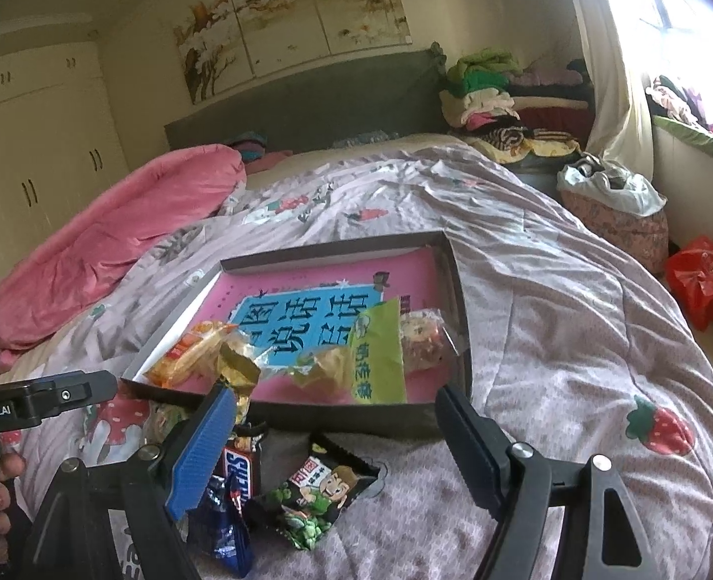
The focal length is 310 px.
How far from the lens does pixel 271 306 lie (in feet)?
1.068

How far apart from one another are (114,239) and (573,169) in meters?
1.758

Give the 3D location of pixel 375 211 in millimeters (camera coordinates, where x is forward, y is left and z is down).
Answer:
(537, -34, -141)

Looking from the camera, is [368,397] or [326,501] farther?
[368,397]

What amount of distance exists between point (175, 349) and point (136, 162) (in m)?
2.947

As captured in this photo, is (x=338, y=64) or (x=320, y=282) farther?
(x=338, y=64)

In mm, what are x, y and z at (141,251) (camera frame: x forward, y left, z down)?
(628, 535, -106)

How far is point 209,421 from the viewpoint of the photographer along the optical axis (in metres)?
0.083

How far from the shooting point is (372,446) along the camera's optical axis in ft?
0.574

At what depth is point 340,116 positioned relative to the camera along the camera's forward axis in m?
1.848

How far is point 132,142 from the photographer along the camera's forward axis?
80.53 inches

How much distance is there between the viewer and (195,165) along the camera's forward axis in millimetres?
882

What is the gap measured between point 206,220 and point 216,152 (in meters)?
0.529

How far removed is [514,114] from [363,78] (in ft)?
3.382

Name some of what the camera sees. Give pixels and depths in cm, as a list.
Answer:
- dark blue wrapper [223, 530]: 11.1 cm
- pink blanket [107, 246]: 57.5 cm

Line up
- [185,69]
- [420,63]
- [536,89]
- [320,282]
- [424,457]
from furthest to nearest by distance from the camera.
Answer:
[185,69]
[420,63]
[536,89]
[320,282]
[424,457]

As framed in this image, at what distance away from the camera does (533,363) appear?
0.675 ft

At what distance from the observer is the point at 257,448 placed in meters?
0.165
